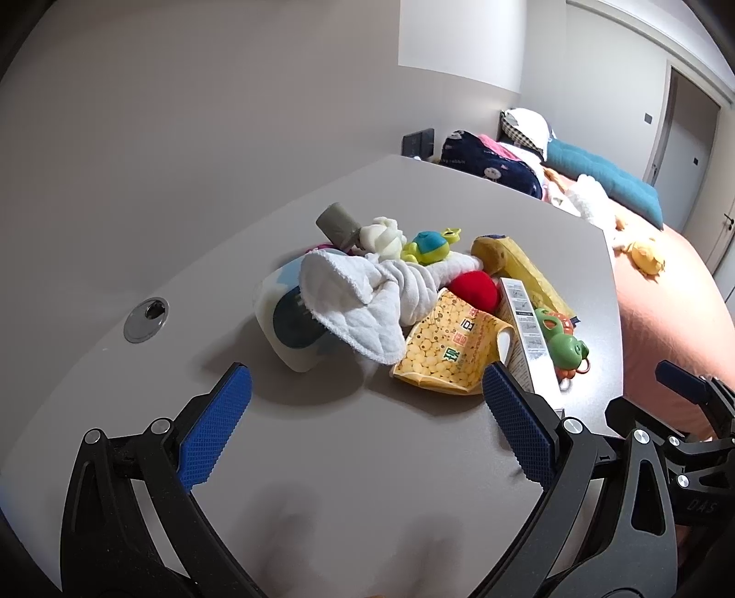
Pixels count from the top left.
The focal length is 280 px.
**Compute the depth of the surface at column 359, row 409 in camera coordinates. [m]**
Maybe 0.191 m.

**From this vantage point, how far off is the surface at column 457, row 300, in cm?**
It's 24.6 cm away.

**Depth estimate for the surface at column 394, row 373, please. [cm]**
19.5 cm or so.

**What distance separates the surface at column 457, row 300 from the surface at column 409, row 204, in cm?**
Estimated: 21.7 cm.

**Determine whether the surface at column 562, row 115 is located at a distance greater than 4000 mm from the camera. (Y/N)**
N.

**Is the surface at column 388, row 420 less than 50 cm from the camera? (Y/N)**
Y.

